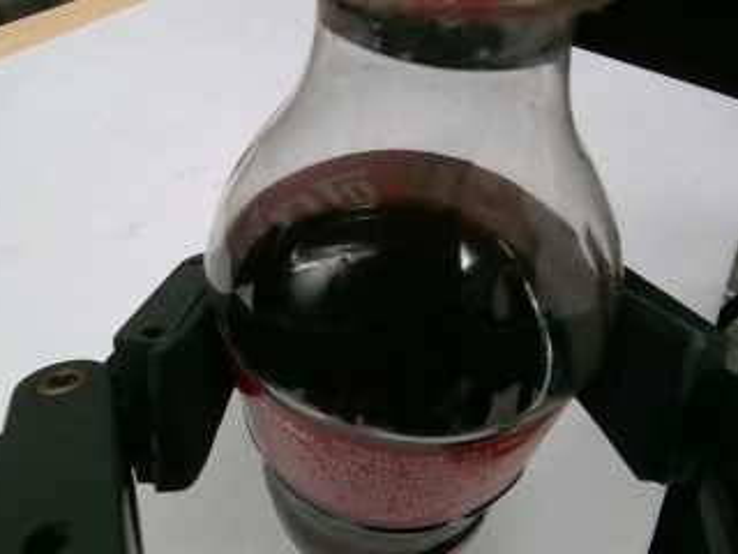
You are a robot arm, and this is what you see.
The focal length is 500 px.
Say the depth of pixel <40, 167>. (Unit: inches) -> Pixel <40, 167> has a depth from the camera of 11.6 inches.
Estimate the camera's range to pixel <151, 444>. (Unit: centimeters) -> The distance between the lens and pixel <151, 444> is 7.6 centimeters.
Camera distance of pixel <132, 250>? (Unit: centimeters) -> Pixel <132, 250> lies at roughly 26.0 centimeters from the camera.
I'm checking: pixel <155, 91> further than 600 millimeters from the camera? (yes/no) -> No.
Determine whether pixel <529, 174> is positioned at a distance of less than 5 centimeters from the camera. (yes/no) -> No.
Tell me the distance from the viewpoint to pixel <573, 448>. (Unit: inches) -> The distance between the lens and pixel <573, 448> is 8.3 inches.
